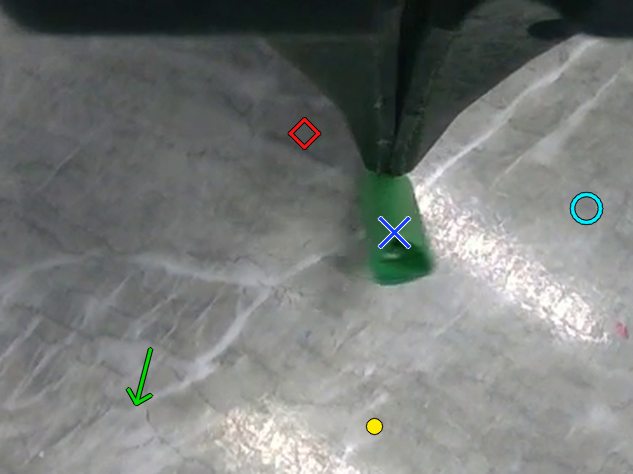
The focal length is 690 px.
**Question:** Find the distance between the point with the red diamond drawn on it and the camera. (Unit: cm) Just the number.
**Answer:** 15.9

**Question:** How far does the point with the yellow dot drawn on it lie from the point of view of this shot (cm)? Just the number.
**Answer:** 14.9

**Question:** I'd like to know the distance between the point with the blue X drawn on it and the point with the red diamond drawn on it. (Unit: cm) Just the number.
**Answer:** 3.3

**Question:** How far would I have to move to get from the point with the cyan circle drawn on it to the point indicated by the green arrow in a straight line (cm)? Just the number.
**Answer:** 11.4

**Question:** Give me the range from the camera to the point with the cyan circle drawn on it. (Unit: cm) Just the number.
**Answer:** 16.5

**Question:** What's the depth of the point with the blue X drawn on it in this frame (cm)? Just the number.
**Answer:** 14.6

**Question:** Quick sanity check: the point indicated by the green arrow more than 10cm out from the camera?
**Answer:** yep

